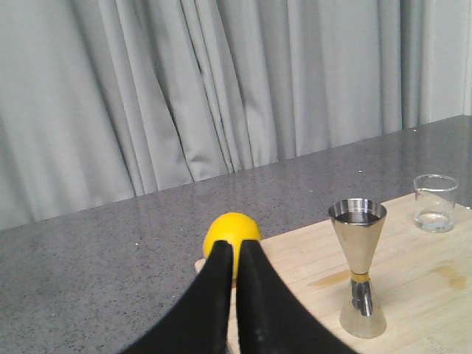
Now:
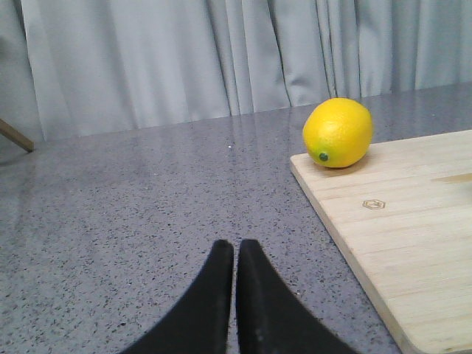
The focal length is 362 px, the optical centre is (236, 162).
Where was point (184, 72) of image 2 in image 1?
[83, 161]
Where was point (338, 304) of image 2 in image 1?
out of view
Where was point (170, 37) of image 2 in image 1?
[66, 130]
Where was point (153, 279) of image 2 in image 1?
out of view
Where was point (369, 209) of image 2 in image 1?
hidden
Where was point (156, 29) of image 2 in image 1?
[50, 123]
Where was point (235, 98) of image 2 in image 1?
[138, 179]
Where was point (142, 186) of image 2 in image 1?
[48, 311]
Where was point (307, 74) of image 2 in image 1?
[205, 152]
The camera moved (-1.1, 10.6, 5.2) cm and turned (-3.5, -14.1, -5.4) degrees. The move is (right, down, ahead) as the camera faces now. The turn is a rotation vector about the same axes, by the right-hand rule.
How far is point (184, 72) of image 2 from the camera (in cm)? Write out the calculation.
Same point in image 1: (83, 161)
Lens distortion: small
Corrected for the turn = (83, 161) rotated by (3.5, 14.1, 5.4) degrees = (181, 130)
Parallax in y = 130 − 72 = 58 px
Pixels from centre = 130 − 162 = -32 px
Depth = (focal length × move down − pixels from centre × move ahead) / parallax = (362 × 10.6 − (-32) × 5.2) / 58 = (3837.2 − (-166.4)) / 58 = 4003.6 / 58 = 69.0 cm
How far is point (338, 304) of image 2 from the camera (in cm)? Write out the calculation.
Same point in image 1: out of view, so can't triangulate
Depth ≈ 23.0 cm
